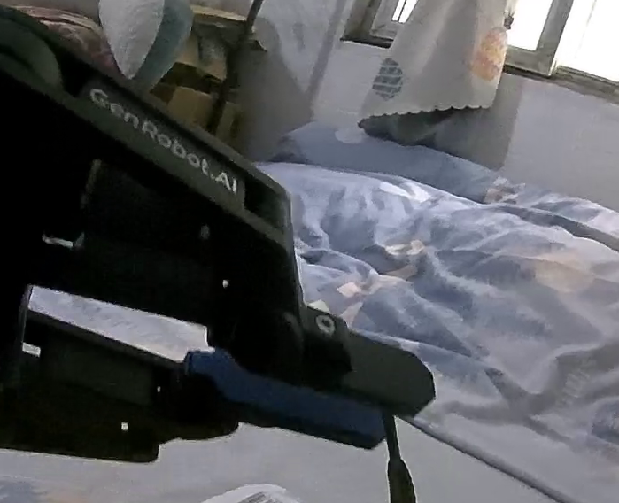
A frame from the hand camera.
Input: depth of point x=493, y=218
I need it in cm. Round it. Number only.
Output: 98
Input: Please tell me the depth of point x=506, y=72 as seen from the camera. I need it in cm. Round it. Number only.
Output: 142
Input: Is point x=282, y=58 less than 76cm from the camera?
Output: No.
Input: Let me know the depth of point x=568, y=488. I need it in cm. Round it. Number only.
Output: 51
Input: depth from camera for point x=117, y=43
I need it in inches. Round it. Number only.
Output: 50
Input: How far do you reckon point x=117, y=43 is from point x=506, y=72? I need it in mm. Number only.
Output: 828
